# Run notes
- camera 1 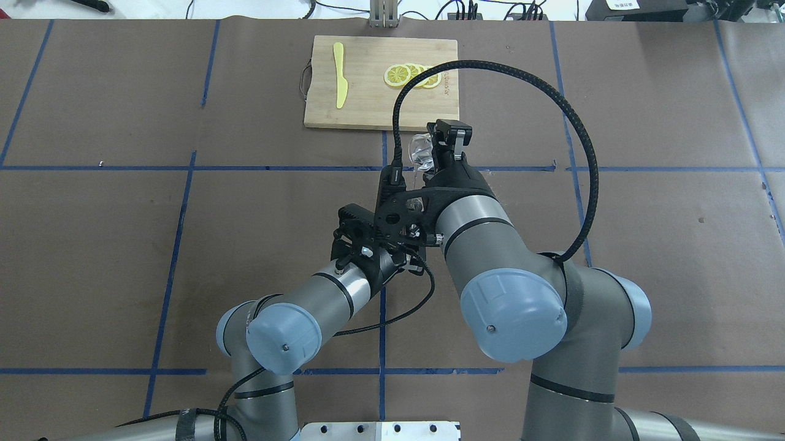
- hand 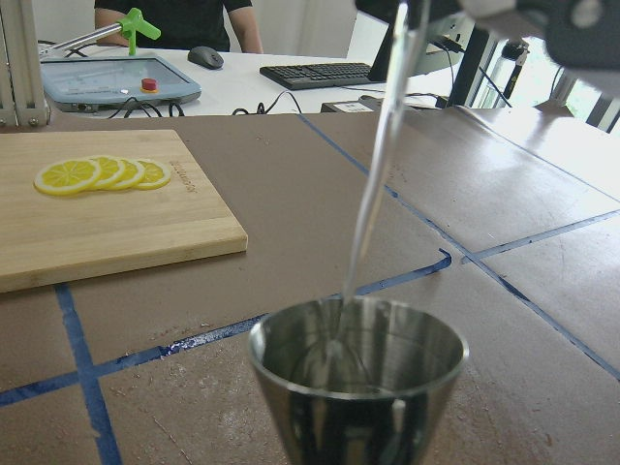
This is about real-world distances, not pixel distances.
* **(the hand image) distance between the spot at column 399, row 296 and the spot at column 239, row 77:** 93.5 cm
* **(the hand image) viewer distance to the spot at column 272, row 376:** 9.7 cm
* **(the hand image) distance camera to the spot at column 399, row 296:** 42.4 cm
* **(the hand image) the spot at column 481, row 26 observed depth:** 9.2 cm
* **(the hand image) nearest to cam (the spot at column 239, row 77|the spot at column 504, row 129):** the spot at column 504, row 129
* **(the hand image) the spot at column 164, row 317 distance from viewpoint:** 34.5 cm
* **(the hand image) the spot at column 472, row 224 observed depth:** 56.9 cm
